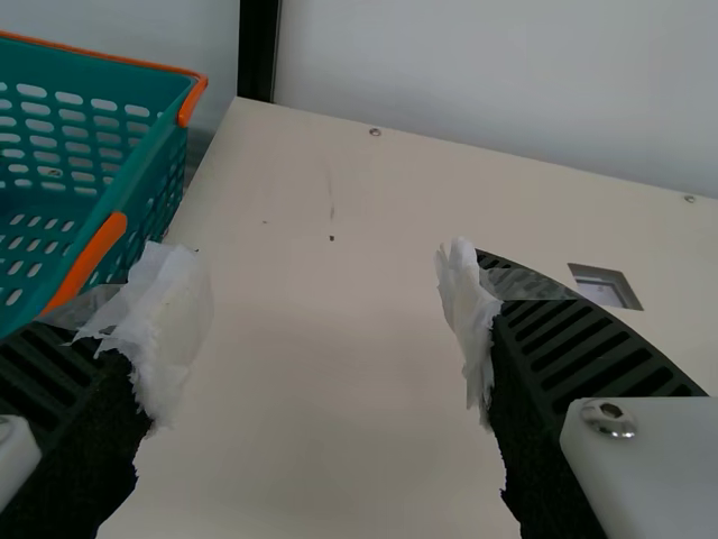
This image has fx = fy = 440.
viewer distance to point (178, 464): 229 millimeters
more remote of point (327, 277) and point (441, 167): Point (441, 167)
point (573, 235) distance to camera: 468 millimeters
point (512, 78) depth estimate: 559 millimeters
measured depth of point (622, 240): 483 millimeters
